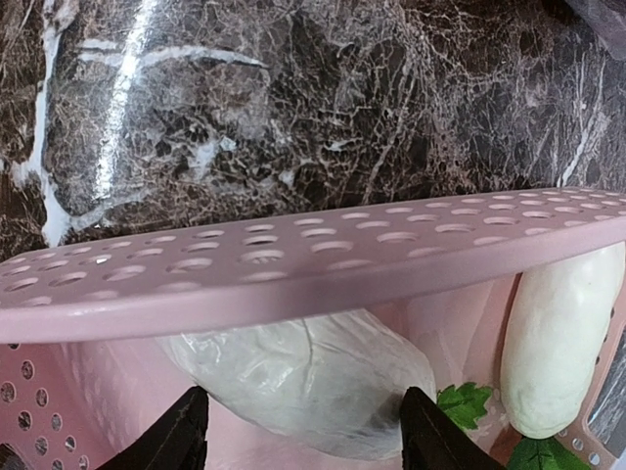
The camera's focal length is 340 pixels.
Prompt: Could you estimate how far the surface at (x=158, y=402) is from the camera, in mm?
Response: Approx. 132 millimeters.

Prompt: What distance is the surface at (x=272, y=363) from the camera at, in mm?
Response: Approx. 88 millimeters.

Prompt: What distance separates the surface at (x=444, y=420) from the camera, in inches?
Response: Approx. 2.8 inches.

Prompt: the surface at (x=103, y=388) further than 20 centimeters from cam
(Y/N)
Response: N.

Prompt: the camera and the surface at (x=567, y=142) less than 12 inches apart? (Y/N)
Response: Y.

